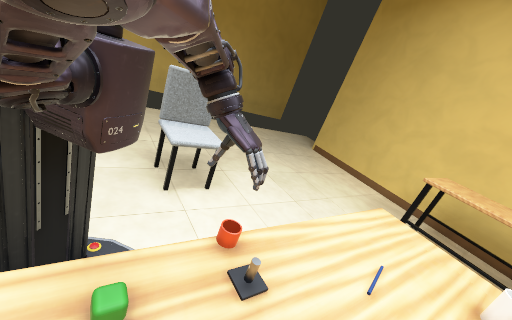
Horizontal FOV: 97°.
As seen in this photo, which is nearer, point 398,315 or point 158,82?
point 398,315

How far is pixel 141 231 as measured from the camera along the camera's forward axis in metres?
1.38

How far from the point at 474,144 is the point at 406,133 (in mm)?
771

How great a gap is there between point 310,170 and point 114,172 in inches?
102.04

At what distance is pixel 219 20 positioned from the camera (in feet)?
15.00

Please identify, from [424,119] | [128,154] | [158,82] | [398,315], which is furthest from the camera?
[158,82]

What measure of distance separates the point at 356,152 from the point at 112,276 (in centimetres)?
416.8

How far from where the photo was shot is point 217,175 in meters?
2.34

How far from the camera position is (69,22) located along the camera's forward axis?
14.9 cm

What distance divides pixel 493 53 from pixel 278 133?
3.35 m

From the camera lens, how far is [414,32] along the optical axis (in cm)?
339.4

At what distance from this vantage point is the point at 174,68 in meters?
1.77

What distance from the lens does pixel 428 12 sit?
10.722 ft

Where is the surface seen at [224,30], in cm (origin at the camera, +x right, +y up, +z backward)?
(-65.2, 268.0, -471.3)

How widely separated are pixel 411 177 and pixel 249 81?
3976 mm

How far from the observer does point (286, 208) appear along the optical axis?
222.0 centimetres

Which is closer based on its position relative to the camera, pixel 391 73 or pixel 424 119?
pixel 424 119

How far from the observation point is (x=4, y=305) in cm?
28.0

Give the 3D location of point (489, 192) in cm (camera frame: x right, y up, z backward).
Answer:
(275.7, -38.4, -268.9)

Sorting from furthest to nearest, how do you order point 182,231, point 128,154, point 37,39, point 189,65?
point 128,154 > point 182,231 > point 189,65 > point 37,39

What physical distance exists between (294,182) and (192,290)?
100.64 inches

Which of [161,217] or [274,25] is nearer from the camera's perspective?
[161,217]

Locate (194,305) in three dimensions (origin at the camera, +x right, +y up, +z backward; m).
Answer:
(-0.097, -0.229, -0.358)
